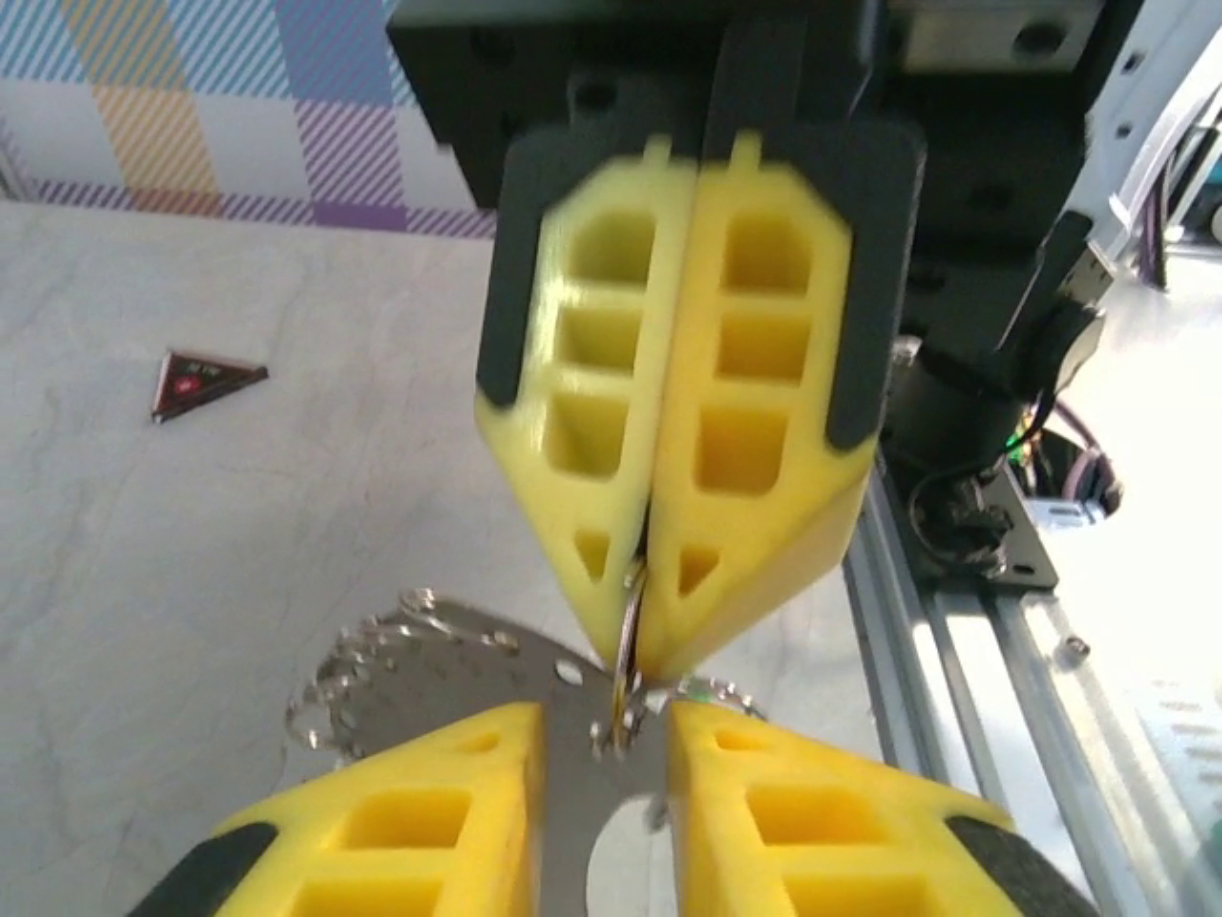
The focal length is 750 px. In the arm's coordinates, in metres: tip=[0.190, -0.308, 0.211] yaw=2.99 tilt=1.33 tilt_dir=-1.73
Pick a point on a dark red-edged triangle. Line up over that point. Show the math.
Dark red-edged triangle: at (197, 381)
Spot straight below the gripper: below the picture
Error right in the picture ≈ -0.236 m
Error up in the picture ≈ 0.324 m
Picture right, in the arm's axes = (cos(yaw), sin(yaw)) = (cos(2.99), sin(2.99)) = (-0.989, 0.151)
Picture up, in the arm's axes = (-sin(yaw), cos(yaw)) = (-0.151, -0.989)
Move = error right × picture right + error up × picture up = -0.236 × (-0.989, 0.151) + 0.324 × (-0.151, -0.989) = (0.184, -0.356) m
Target = tip + move = (0.190, -0.308) + (0.184, -0.356) = (0.374, -0.664) m
Distance to move = √(0.184² + (-0.356)²) = 0.401 m
Lined up before the move (within 0.02 m)? 0.401 ≥ 0.02, so no
